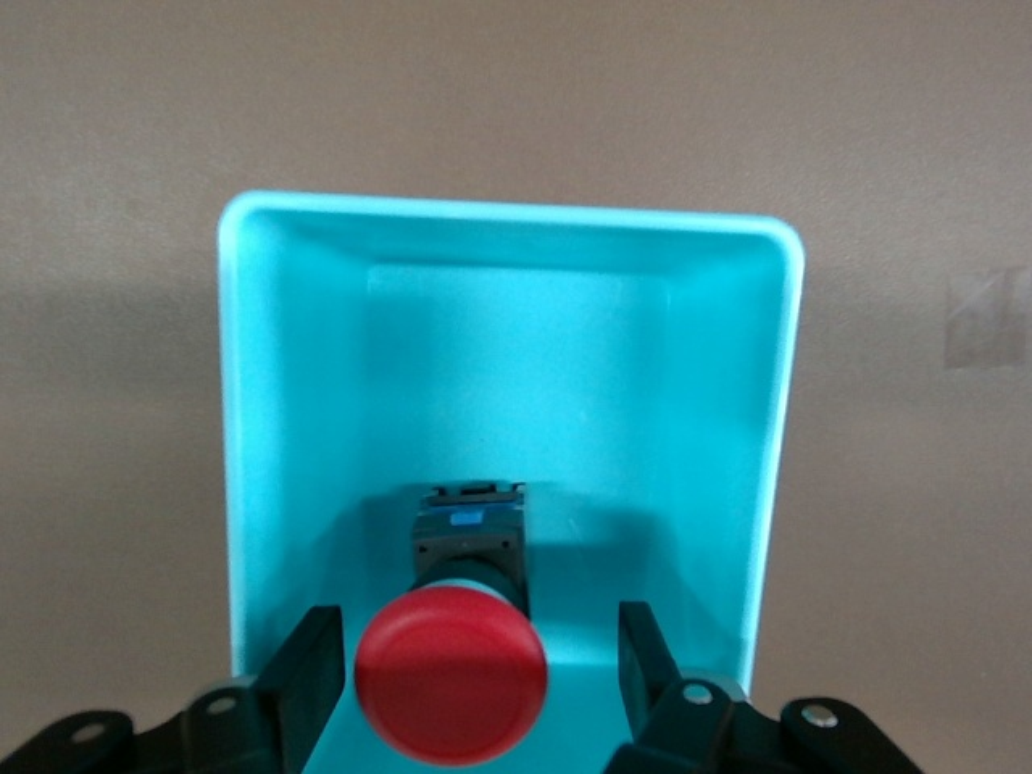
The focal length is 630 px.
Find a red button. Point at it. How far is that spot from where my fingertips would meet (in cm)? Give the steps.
Where the fingertips would meet: pixel (481, 630), depth ≈ 16.4 cm
Red button: pixel (449, 660), depth ≈ 12.0 cm
Forward = object depth − fingertip depth = 12.0 − 16.4 = -4.4 cm
Right of the fingertips ≈ -0.4 cm
Down from the fingertips ≈ -1.1 cm
Total distance = √(forward² + right² + down²) = √((-4.4)² + (-0.4)² + (-1.1)²) = 4.6 cm
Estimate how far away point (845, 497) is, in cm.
19.4
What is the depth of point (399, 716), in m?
0.122
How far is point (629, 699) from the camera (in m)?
0.137
